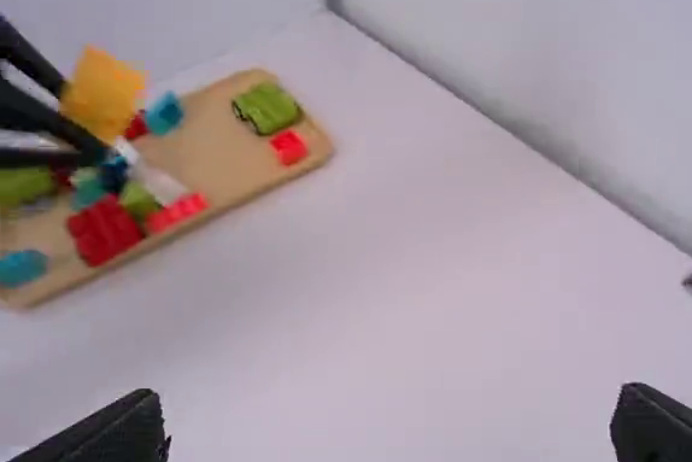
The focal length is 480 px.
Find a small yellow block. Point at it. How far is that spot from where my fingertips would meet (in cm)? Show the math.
Where the fingertips would meet: at (390, 413), depth ~ 9.5 cm
Small yellow block: at (103, 92), depth ~ 25.2 cm
Forward = object depth - fingertip depth = 25.2 - 9.5 = 15.7 cm
Right of the fingertips ~ -15.4 cm
Down from the fingertips ~ -11.4 cm
Total distance = sqrt(forward**2 + right**2 + down**2) = sqrt(15.7**2 + (-15.4)**2 + (-11.4)**2) = 24.8 cm
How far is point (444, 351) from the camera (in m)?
0.37
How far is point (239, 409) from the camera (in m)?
0.36
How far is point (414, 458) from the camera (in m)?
0.32
